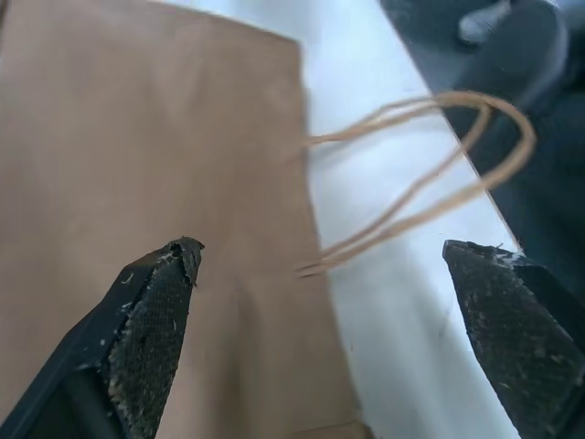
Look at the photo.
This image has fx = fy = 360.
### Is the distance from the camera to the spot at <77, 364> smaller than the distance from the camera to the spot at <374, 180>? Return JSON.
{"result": true}

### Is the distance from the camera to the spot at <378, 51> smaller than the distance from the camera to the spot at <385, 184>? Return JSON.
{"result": false}

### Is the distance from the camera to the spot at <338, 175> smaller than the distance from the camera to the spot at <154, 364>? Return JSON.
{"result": false}

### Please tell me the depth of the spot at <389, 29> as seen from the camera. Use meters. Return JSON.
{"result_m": 0.230}

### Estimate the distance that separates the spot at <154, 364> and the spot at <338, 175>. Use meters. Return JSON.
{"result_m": 0.137}

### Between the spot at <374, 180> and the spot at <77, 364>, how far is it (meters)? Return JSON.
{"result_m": 0.151}

